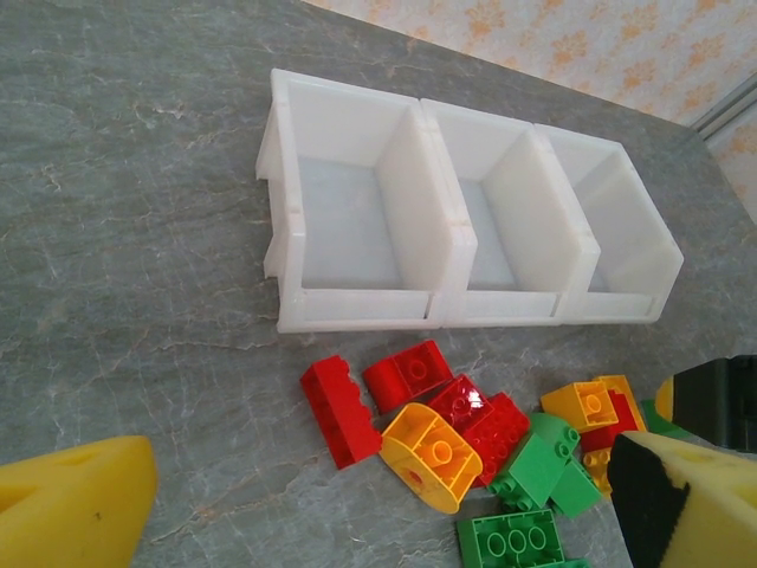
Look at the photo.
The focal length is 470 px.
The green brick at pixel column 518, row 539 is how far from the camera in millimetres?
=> About 294 mm.
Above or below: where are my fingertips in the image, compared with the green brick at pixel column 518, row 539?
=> The fingertips appear above the green brick at pixel column 518, row 539 in the image.
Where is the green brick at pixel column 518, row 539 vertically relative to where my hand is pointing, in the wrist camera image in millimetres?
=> Offset is 201 mm down.
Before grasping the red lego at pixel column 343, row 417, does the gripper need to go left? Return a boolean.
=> true
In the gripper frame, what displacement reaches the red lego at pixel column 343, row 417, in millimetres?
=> Go 21 mm left, 119 mm down and 146 mm forward.
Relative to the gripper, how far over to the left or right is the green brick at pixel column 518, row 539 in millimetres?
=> 90 mm right, approximately.
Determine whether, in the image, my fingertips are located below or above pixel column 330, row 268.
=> In the image, the fingertips are below pixel column 330, row 268.
